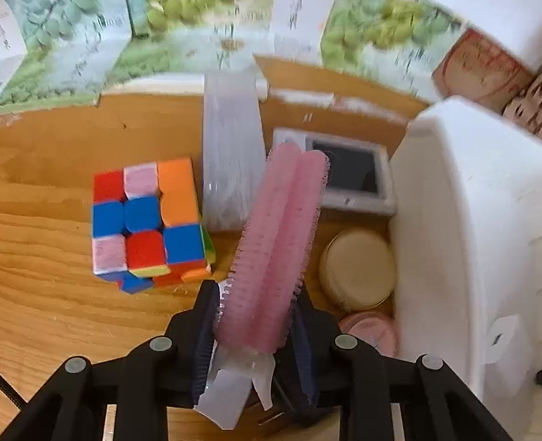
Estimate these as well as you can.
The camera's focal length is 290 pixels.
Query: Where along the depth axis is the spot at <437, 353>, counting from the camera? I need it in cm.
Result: 13.1
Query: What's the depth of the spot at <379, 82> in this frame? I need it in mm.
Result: 287
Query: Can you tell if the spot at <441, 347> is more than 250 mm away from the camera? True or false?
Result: false
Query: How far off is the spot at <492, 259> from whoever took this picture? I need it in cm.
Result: 11.8
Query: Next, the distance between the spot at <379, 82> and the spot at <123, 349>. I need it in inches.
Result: 13.8
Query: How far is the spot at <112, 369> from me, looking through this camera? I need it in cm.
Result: 6.9
